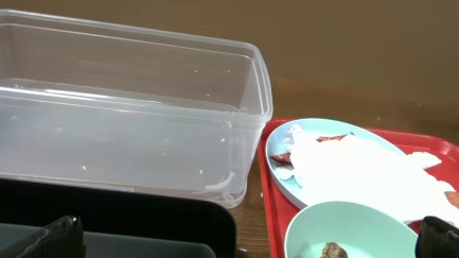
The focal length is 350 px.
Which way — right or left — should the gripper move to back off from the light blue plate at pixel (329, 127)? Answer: left
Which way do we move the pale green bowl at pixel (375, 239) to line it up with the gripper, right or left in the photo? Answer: left
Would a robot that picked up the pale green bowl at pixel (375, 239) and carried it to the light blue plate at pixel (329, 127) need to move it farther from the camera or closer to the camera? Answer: farther
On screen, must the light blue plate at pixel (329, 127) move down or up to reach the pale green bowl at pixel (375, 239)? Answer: down
